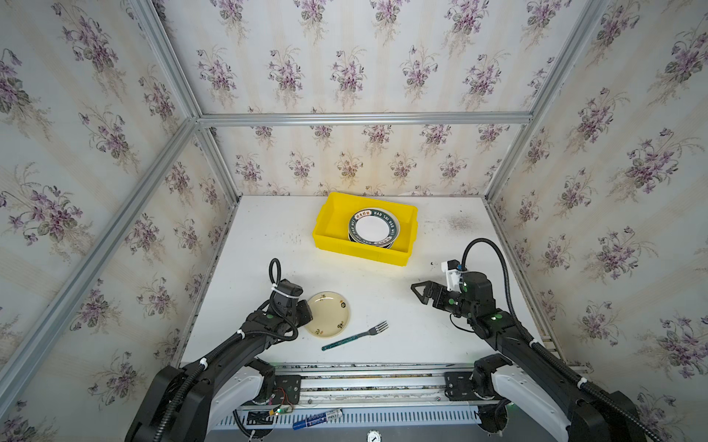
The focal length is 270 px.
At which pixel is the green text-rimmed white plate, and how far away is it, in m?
(380, 227), 1.051 m
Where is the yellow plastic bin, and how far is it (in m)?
(330, 232), 1.119 m
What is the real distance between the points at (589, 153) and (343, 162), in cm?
83.6
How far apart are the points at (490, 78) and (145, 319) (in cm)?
129.4
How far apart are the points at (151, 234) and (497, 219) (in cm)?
131.9
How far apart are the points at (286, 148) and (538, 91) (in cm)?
95.3
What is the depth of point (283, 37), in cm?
84.0
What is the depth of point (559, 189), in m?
0.896
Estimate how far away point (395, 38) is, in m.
0.843
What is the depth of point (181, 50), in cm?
86.6
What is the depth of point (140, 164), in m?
0.731
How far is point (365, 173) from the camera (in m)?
1.208
